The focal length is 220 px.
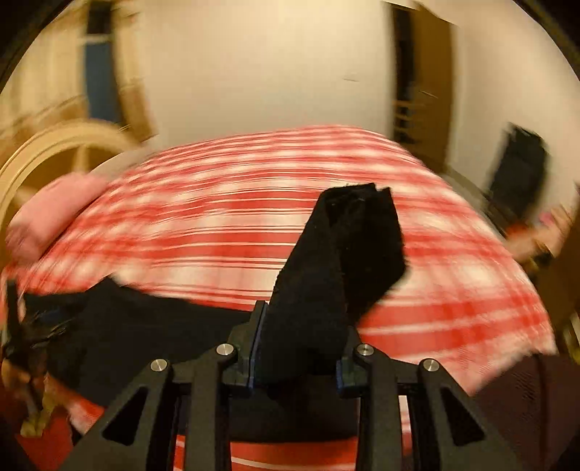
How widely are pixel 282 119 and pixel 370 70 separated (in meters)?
1.090

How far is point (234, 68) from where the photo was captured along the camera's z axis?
1.455 m

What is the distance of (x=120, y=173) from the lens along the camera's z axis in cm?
90.6

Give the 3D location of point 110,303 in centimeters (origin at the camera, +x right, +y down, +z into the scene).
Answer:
(-30.0, 9.1, 27.0)

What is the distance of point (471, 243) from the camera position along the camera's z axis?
334 millimetres

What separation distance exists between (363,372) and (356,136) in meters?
1.161

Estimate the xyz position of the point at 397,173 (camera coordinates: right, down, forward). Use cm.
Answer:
(32.4, -23.3, 59.9)

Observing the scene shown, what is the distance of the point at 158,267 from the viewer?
0.355m

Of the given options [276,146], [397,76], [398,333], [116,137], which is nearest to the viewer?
[398,333]

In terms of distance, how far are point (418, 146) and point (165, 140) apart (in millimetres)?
2456

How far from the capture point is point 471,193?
1.519 meters

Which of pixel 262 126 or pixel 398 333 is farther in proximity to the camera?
pixel 262 126

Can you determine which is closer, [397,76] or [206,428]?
[206,428]

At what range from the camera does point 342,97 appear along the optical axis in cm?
178.8

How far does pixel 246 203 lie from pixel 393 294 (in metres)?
0.368

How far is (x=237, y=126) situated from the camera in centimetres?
177.0

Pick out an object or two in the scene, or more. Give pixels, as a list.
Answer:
- pant leg (344,254)

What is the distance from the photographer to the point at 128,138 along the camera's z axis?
1261 mm
